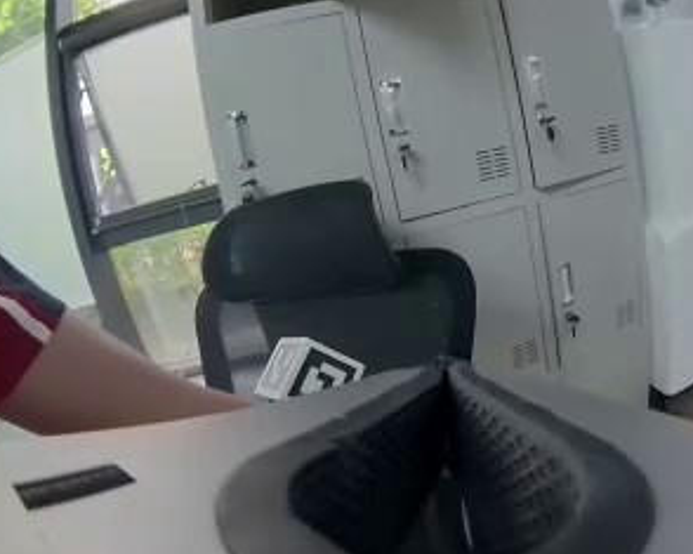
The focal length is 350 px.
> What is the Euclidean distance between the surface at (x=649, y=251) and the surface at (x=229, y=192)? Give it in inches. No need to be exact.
39 in
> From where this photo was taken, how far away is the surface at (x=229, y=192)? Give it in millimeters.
689 mm
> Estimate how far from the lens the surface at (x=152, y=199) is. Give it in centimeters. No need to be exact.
153 cm
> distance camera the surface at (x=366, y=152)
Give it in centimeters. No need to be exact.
66 cm
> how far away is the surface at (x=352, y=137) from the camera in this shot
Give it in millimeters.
648 mm
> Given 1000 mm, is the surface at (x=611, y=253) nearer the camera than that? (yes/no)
yes
